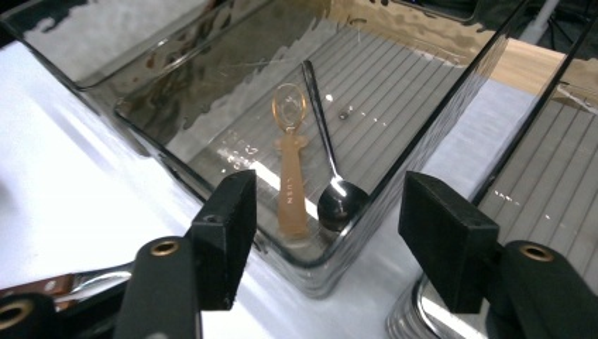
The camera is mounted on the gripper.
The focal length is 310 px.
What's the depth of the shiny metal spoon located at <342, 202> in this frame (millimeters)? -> Roughly 199 mm.
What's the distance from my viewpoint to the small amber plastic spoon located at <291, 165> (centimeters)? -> Roughly 22.6 cm.
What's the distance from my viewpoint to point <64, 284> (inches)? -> Roughly 7.6 in.
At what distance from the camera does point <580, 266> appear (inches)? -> Roughly 7.0 in.
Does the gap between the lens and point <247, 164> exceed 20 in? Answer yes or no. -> No.
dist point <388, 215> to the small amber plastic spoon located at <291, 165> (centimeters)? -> Roughly 7.6 cm.
